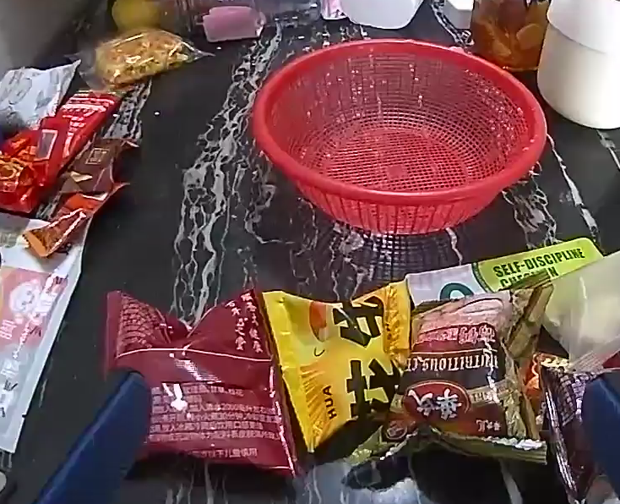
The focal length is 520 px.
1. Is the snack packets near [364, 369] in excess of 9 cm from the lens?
yes
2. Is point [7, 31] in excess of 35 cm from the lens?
yes
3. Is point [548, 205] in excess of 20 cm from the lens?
yes
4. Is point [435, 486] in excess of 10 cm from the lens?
yes
